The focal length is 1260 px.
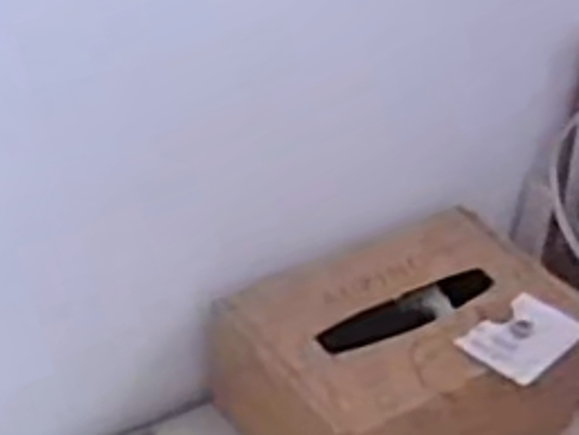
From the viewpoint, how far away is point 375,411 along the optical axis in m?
0.663

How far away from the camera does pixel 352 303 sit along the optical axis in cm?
73.2

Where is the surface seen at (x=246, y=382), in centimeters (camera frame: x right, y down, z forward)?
(-2.5, 9.5, 71.6)

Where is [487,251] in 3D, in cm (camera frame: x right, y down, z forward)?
(11.8, 2.1, 76.4)

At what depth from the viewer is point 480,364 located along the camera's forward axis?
0.689m

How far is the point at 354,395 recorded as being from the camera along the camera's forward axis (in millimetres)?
670

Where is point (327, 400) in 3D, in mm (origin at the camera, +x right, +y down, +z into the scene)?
(20, 97, 663)

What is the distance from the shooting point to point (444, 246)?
0.771 metres

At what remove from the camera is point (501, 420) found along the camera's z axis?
2.345 ft

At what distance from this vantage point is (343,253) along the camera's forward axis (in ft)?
2.522

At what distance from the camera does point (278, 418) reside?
0.695m

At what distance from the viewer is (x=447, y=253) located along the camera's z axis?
2.508ft
